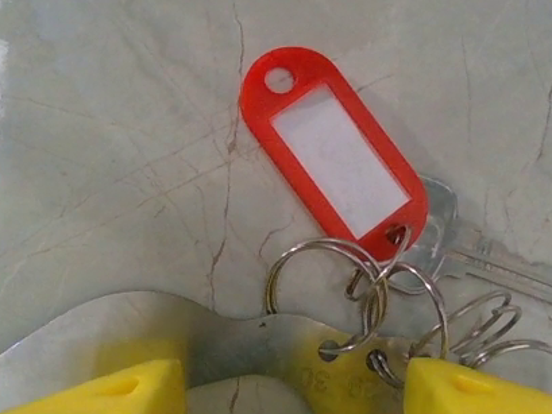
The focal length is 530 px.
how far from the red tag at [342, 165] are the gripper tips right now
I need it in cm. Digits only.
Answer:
4.4
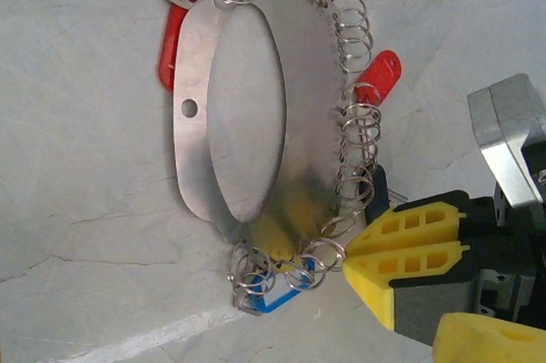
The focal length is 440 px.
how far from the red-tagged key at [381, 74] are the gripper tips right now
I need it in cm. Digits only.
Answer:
23.5
